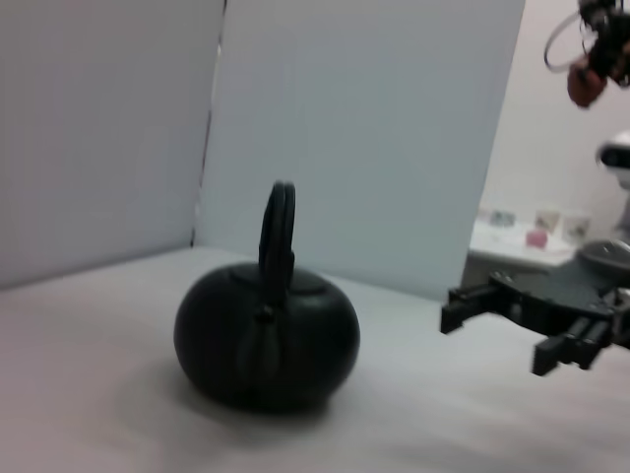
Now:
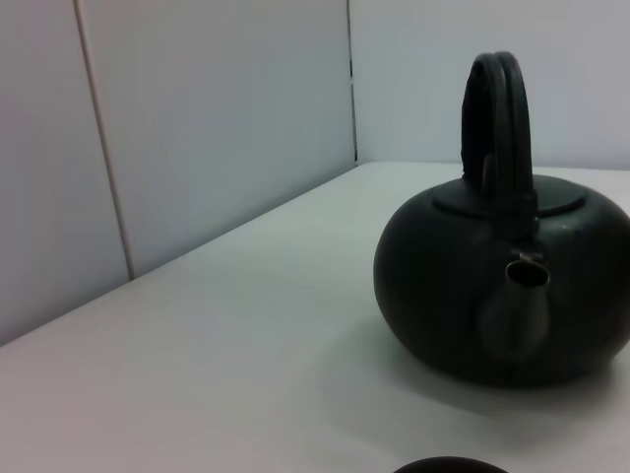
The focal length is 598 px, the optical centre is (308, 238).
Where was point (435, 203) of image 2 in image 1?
[231, 275]
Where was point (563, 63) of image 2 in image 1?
[364, 201]
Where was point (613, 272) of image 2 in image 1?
[331, 337]
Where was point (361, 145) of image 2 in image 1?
[199, 233]
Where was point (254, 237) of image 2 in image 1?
[86, 287]
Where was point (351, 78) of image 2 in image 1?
[203, 173]
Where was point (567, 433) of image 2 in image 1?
[283, 442]
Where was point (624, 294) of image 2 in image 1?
[336, 353]
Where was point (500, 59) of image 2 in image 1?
[285, 187]
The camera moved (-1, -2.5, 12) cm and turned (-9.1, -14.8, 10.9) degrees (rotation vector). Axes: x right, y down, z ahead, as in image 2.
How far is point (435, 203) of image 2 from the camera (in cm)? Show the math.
Match in image 1: (231, 275)
Lens distortion: small
Without the rotation = (231, 275) rotated by (9.1, 14.8, -10.9) degrees = (385, 179)
Disparity in x = 385 - 435 = -50 px
Pixels from centre = 385 - 308 = 77 px
Depth = (focal length * move right - pixels from centre * move ahead) / disparity = (598 * (-1) - 77 * 12) / (-50) = (-598 - 924) / (-50) = -1522 / (-50) = 30.4 cm
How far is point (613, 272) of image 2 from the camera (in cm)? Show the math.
Match in image 1: (331, 337)
Lens distortion: small
Without the rotation = (331, 337) rotated by (9.1, 14.8, -10.9) degrees = (499, 222)
Disparity in x = 499 - 613 = -114 px
Pixels from centre = 499 - 308 = 191 px
Depth = (focal length * move right - pixels from centre * move ahead) / disparity = (598 * (-1) - 191 * 12) / (-114) = (-598 - 2292) / (-114) = -2890 / (-114) = 25.4 cm
